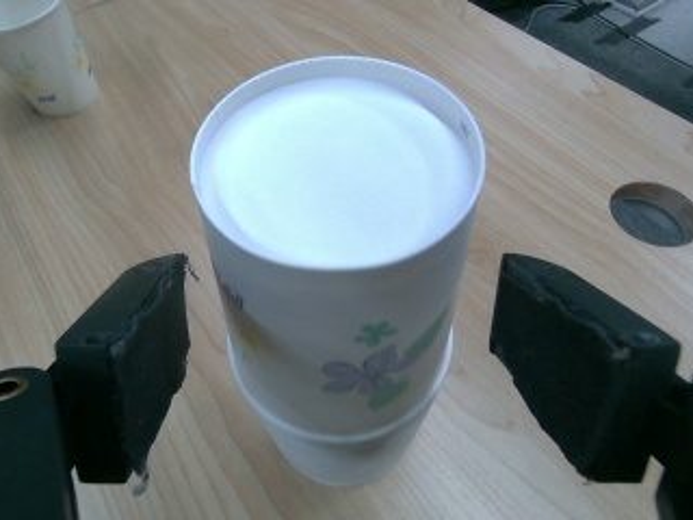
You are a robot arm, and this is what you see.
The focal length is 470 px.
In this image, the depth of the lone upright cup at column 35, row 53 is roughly 30.8cm.
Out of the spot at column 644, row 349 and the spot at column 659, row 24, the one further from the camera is the spot at column 659, row 24.
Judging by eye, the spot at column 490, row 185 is 31.5cm from the camera.
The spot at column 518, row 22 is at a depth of 143.2cm.
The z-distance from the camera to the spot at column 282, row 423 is 13.5cm.
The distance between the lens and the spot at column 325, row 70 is 11.6cm.
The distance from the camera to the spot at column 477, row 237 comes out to 29.3cm.
